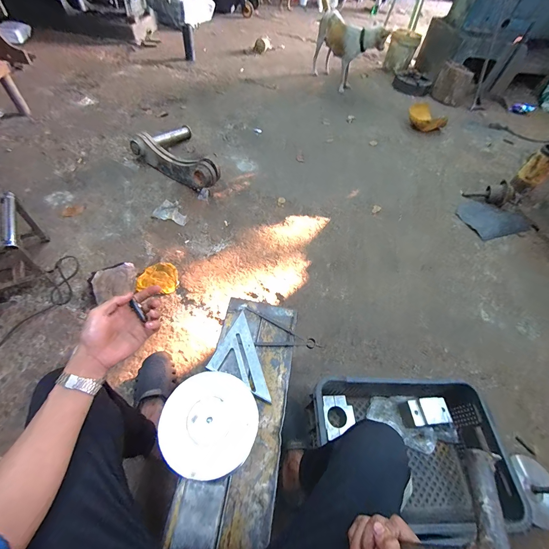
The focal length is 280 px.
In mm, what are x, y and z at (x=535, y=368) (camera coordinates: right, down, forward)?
(1001, 360, 1068)

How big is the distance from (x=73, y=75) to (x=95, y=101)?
0.219 metres

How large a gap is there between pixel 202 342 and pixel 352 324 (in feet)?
1.950

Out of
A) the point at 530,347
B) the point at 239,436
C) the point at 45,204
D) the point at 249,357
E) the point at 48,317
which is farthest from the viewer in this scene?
the point at 45,204

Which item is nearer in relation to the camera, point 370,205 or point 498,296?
point 498,296

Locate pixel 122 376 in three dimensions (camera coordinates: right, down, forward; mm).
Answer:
(-507, 342, 928)

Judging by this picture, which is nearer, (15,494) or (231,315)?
(15,494)

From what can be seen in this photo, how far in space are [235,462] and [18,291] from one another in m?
1.087

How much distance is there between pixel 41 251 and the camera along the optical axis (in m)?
1.164

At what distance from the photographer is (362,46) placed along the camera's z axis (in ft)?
7.038

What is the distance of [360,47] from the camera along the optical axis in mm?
2185

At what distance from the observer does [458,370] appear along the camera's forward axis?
1065 millimetres

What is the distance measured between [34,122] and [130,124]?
49.7cm

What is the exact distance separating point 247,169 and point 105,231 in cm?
84.3

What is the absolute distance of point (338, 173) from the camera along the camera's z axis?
175.3 cm

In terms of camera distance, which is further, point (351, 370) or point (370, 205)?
point (370, 205)

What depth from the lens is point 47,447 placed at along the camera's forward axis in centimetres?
35.9

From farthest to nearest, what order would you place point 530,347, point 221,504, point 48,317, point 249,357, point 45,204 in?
point 45,204 > point 530,347 > point 48,317 > point 249,357 > point 221,504

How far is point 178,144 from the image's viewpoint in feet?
5.630

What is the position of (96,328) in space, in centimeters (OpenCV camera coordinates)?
(-26.2, 8.0, 40.8)

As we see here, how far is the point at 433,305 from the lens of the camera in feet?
4.008

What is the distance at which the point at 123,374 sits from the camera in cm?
93.5

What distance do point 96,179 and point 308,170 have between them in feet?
3.871
